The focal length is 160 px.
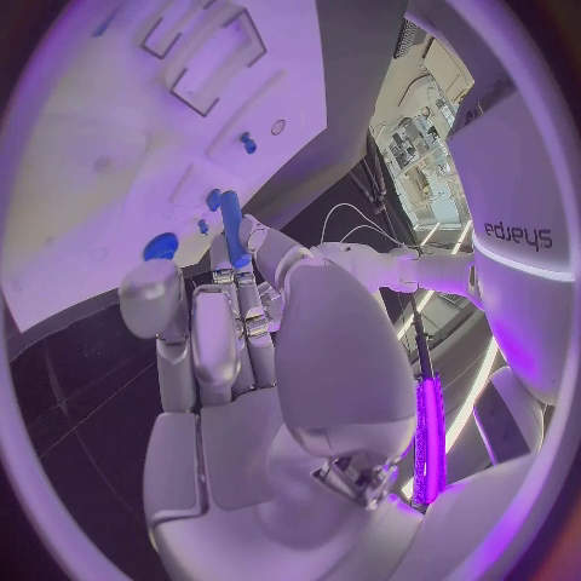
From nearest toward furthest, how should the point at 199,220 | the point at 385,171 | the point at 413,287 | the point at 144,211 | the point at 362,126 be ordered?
the point at 144,211 < the point at 199,220 < the point at 362,126 < the point at 413,287 < the point at 385,171

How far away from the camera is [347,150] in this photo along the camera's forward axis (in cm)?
39.1

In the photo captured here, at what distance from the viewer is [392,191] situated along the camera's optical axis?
1.17 meters

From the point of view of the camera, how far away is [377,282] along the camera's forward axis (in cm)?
37.4

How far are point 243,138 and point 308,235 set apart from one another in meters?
0.59

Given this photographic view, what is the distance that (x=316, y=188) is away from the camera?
0.54m

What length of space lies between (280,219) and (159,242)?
461 mm

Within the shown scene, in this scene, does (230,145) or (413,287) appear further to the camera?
(413,287)

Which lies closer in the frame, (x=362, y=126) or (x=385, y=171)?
(x=362, y=126)

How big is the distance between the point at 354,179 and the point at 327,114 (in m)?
0.49

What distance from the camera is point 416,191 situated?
2446 millimetres

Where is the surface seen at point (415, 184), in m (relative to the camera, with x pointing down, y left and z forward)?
(-1.700, -2.639, 2.403)

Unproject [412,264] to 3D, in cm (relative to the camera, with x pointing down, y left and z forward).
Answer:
(-5.9, -37.0, 38.8)

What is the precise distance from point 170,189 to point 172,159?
0.121 ft

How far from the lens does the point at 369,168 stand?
609mm

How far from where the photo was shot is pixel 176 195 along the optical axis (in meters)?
0.16

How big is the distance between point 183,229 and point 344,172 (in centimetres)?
59.9

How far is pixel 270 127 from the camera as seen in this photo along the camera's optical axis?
0.554 feet

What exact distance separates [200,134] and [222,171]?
0.06m

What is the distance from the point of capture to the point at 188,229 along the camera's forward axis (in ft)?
0.79

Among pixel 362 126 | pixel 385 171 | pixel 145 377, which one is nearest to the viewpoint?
pixel 362 126

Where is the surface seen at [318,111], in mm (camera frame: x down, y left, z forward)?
(-219, -52, 191)

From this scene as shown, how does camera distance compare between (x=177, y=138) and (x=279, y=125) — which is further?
(x=279, y=125)
